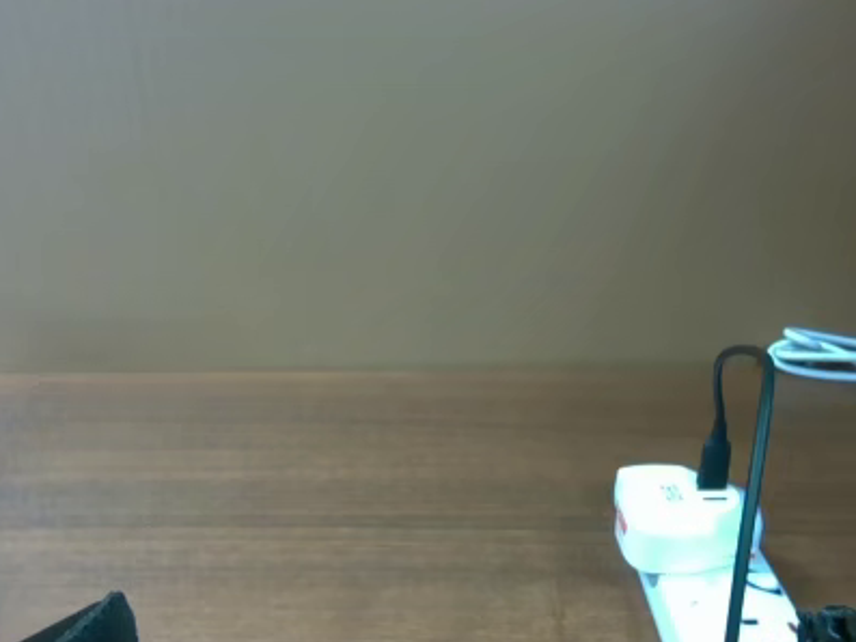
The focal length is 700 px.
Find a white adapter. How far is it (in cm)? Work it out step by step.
Position in the image: (675, 520)
Opposite edges: (678, 466), (678, 574)
Size in pixels = 574 - 466 = 108 px
True size ≈ 5.8 cm
Distance from the camera = focal length · true size / size in pixels = 700 · 5.8 / 108 = 37.6 cm
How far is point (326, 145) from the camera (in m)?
0.559
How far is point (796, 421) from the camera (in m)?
0.561
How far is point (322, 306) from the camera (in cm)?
61.6
